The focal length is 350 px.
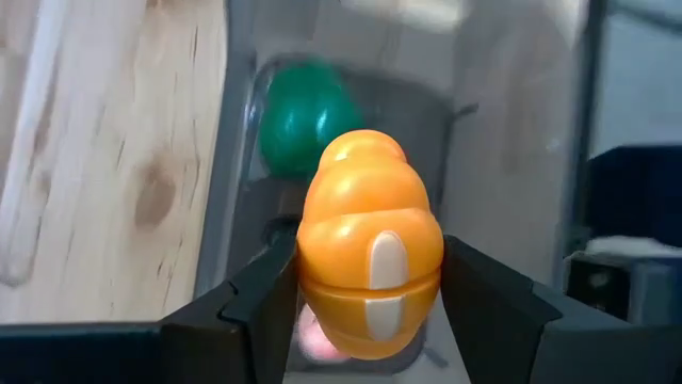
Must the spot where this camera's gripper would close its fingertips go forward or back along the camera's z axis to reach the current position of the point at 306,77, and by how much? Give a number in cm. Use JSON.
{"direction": "forward", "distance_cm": 5.1}

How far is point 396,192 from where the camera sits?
93mm

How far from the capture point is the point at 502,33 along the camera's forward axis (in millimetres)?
236

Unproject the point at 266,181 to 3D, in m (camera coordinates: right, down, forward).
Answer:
(-0.043, -0.008, 0.196)

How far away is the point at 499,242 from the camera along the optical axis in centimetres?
22.7

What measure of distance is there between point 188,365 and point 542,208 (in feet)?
0.825

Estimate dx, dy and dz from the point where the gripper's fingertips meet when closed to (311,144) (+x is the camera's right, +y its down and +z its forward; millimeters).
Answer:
(-24, -42, 45)

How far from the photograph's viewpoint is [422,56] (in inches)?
8.63

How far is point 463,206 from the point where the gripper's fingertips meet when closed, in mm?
130

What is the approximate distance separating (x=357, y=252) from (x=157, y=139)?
14.7 cm

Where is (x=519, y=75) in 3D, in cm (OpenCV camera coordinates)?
(12.3, -8.3, 23.8)

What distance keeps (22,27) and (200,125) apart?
94 millimetres

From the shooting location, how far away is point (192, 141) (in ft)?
0.614

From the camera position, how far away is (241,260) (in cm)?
19.1

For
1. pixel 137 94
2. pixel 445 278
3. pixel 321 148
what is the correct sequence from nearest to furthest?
pixel 445 278 < pixel 321 148 < pixel 137 94

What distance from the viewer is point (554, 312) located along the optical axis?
6.2 centimetres

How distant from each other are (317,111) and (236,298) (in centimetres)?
10.6

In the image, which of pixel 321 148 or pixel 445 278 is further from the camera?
pixel 321 148

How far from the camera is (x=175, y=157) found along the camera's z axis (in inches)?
7.28

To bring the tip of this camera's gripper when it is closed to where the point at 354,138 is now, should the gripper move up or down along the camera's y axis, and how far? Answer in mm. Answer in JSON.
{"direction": "up", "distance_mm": 37}

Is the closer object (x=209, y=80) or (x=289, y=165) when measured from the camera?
(x=289, y=165)

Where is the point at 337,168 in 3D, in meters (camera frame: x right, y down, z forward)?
(-0.002, -0.008, 0.098)

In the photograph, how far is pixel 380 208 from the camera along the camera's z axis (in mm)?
92

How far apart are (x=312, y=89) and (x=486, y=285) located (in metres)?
0.116

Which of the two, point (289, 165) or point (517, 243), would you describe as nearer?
point (289, 165)

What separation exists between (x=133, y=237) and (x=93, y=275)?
0.027 m

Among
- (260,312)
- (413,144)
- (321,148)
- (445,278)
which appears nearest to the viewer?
(260,312)
